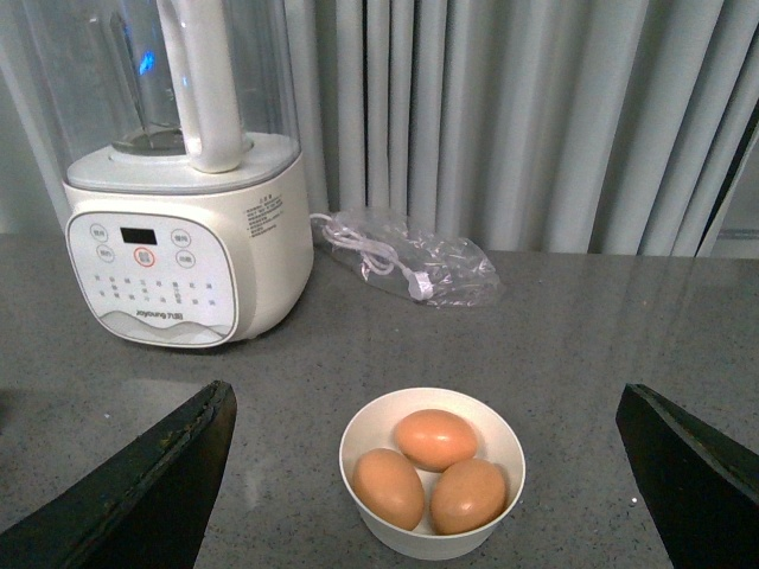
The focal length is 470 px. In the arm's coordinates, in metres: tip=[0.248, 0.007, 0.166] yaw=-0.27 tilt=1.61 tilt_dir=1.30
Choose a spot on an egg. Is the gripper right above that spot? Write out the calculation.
Egg: pixel (467, 500)
Going straight down, the gripper lands: below the image
Offset right in the image ≈ 0.039 m
Offset up in the image ≈ 0.109 m
Image right, in the arm's axes = (cos(yaw), sin(yaw)) = (cos(-0.27), sin(-0.27)) = (0.964, -0.267)
Image up, in the arm's axes = (-sin(yaw), cos(yaw)) = (0.267, 0.964)
Move = offset right × image right + offset up × image up = 0.039 × (0.964, -0.267) + 0.109 × (0.267, 0.964) = (0.067, 0.095) m
Goal = tip + move = (0.248, 0.007) + (0.067, 0.095) = (0.315, 0.102) m
Length of the move = √(0.067² + 0.095²) = 0.116 m
Lined up (within 0.02 m)? 0.116 ≥ 0.02, so no
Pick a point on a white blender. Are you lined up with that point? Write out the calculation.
White blender: pixel (187, 230)
Going straight down, the gripper lands: below the image
Offset right in the image ≈ -0.162 m
Offset up in the image ≈ 0.276 m
Image right, in the arm's axes = (cos(yaw), sin(yaw)) = (cos(-0.27), sin(-0.27)) = (0.964, -0.267)
Image up, in the arm's axes = (-sin(yaw), cos(yaw)) = (0.267, 0.964)
Move = offset right × image right + offset up × image up = -0.162 × (0.964, -0.267) + 0.276 × (0.267, 0.964) = (-0.082, 0.309) m
Goal = tip + move = (0.248, 0.007) + (-0.082, 0.309) = (0.166, 0.316) m
Length of the move = √((-0.082)² + 0.309²) = 0.320 m
Lined up (within 0.02 m)? 0.320 ≥ 0.02, so no
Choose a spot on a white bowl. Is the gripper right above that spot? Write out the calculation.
White bowl: pixel (370, 429)
Going straight down, the gripper lands: below the image
Offset right in the image ≈ -0.020 m
Offset up in the image ≈ 0.172 m
Image right, in the arm's axes = (cos(yaw), sin(yaw)) = (cos(-0.27), sin(-0.27)) = (0.964, -0.267)
Image up, in the arm's axes = (-sin(yaw), cos(yaw)) = (0.267, 0.964)
Move = offset right × image right + offset up × image up = -0.020 × (0.964, -0.267) + 0.172 × (0.267, 0.964) = (0.027, 0.171) m
Goal = tip + move = (0.248, 0.007) + (0.027, 0.171) = (0.275, 0.178) m
Length of the move = √(0.027² + 0.171²) = 0.173 m
Lined up (within 0.02 m)? 0.173 ≥ 0.02, so no
